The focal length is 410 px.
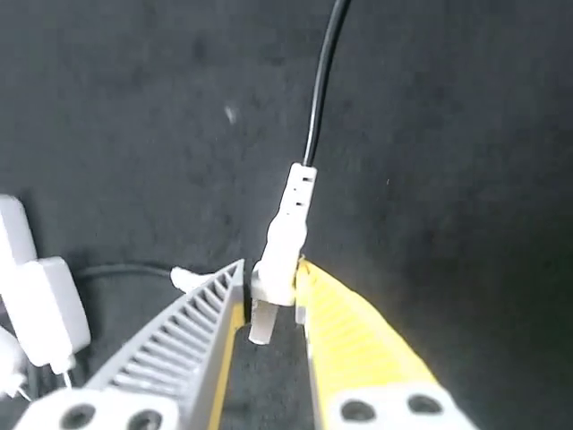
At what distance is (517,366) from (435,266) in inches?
1.88

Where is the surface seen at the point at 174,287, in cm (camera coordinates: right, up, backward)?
(-5.2, -3.9, -20.9)

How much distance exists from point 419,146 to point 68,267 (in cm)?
19.3

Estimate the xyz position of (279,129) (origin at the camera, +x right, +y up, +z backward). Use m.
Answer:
(0.002, 0.039, -0.198)

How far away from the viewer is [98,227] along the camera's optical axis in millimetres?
228

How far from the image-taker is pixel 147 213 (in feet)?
0.716

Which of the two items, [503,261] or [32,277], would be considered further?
[32,277]

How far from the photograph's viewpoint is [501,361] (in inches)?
6.33

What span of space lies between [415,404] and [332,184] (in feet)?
0.396

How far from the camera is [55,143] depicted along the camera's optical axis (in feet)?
0.799

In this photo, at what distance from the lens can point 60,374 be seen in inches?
8.76

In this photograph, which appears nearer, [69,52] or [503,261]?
[503,261]

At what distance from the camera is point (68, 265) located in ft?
0.761

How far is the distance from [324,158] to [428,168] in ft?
0.150

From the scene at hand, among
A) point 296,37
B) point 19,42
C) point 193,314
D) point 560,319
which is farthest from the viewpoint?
point 19,42

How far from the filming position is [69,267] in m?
0.232

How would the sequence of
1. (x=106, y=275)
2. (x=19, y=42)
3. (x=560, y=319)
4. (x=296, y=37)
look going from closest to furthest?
(x=560, y=319) → (x=296, y=37) → (x=106, y=275) → (x=19, y=42)

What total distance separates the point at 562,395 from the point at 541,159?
9.1cm

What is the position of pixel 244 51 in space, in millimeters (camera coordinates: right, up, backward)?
(-16, 81, -208)

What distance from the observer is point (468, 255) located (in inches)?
6.62

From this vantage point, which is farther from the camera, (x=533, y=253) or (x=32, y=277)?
(x=32, y=277)

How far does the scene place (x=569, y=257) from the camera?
15.7 centimetres

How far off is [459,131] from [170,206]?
14.3 centimetres
